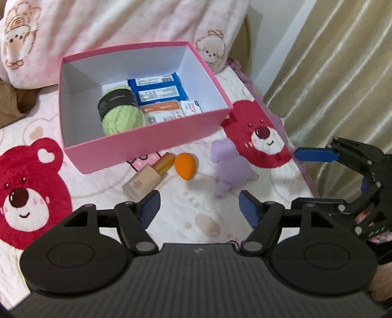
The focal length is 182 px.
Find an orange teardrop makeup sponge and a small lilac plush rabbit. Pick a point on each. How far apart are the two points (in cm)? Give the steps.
Orange teardrop makeup sponge: pixel (185, 166), depth ≈ 33.3 cm
Small lilac plush rabbit: pixel (229, 168), depth ≈ 39.3 cm
Difference across the image ≈ 9.1 cm
Depth difference = 39.3 - 33.3 = 6.0 cm
Total distance = √(difference across the image² + depth difference²) = √(9.1² + 6.0²) = 10.9 cm
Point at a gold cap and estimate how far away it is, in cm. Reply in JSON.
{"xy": [164, 163], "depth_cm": 33.4}
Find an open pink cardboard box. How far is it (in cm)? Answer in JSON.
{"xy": [147, 149], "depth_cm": 31.8}
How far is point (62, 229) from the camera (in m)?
0.062
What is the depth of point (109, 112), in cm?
28.1
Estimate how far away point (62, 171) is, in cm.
27.5
